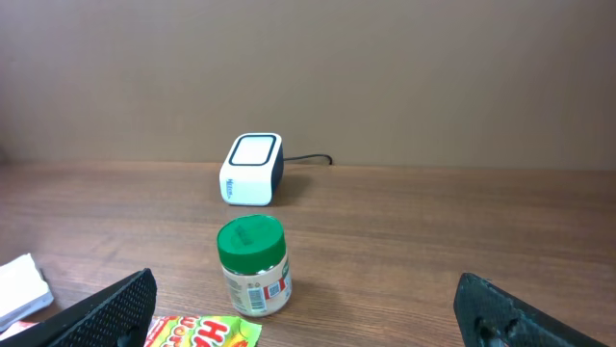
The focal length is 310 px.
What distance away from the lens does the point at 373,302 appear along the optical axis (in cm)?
32.3

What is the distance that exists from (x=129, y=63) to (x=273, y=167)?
1.349 ft

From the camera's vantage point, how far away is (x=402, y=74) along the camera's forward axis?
1.799 feet

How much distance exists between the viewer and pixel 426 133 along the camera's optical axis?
1.919 feet

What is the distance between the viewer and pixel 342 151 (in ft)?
2.10

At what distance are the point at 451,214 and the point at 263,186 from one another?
0.950 feet

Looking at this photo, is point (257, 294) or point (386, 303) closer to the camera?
point (257, 294)

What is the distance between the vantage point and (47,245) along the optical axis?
465 millimetres

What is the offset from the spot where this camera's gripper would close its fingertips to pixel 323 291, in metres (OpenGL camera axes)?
(0.021, -0.096, -0.247)

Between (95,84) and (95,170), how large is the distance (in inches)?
7.75

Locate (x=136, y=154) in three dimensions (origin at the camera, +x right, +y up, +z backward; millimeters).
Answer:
(-413, 43, -759)

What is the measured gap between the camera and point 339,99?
59.3cm

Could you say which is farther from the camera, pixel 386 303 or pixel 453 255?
pixel 453 255

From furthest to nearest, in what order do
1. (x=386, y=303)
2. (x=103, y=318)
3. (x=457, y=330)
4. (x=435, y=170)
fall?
(x=435, y=170) > (x=386, y=303) > (x=457, y=330) > (x=103, y=318)

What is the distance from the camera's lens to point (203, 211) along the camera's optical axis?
1.699 ft

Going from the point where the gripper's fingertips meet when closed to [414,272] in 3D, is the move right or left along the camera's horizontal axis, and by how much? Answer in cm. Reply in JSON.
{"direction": "right", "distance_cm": 12.6}

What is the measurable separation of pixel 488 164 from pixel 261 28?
1.612 ft

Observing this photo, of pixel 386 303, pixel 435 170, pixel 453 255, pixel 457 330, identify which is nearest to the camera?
pixel 457 330

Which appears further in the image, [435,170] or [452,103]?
[435,170]

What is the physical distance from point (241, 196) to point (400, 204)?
0.845 ft

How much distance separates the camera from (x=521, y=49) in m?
0.49

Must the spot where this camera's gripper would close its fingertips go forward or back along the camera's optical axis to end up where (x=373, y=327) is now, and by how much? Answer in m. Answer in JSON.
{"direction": "forward", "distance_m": 0.201}

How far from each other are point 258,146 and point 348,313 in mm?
329

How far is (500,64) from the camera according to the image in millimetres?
508

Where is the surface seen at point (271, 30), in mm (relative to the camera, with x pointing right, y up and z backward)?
(-60, 256, -562)

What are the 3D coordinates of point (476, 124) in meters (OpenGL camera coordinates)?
(0.309, 0.085, -0.559)

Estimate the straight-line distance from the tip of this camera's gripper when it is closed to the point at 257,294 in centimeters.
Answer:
22.1
